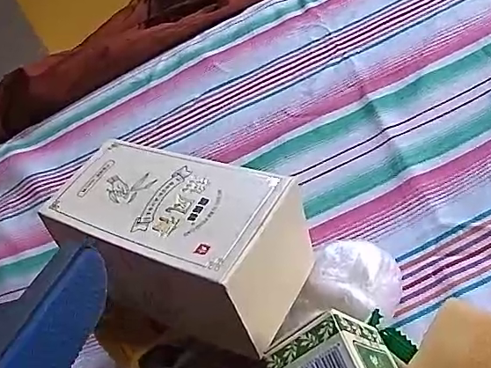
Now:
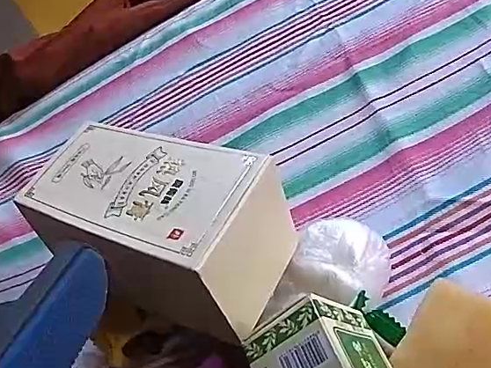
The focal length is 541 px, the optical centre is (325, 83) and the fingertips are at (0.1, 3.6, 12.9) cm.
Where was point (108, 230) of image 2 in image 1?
[136, 244]
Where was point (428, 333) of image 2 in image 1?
[439, 348]
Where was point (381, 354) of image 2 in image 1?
out of view
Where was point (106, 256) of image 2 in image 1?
[113, 261]
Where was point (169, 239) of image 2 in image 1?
[196, 253]
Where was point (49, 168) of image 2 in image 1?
[74, 182]
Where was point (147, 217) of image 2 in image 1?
[174, 232]
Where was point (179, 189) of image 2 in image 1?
[206, 207]
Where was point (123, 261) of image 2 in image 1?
[149, 274]
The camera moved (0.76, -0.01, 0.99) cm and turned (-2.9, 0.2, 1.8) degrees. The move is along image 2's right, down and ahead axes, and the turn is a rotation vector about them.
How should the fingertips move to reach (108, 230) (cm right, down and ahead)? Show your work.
Match in image 1: (136, 244)
Lens distortion: too large to triangulate
Depth by eye: about 16.8 cm
Right of the camera: about -7.3 cm
Down from the camera: about 4.9 cm
Offset = (right, down, depth) - fingertips = (-7.3, 4.9, 16.8) - (0.1, 3.6, 12.9) = (-7.4, 1.3, 3.9) cm
Between the fingers? no
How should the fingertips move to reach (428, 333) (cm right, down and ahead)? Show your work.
Match in image 1: (439, 348)
Lens distortion: too large to triangulate
Depth by eye: about 16.0 cm
Right of the camera: about 3.3 cm
Down from the camera: about 8.1 cm
Offset = (right, down, depth) - fingertips = (3.3, 8.1, 16.0) - (0.1, 3.6, 12.9) = (3.2, 4.5, 3.1) cm
Between the fingers? no
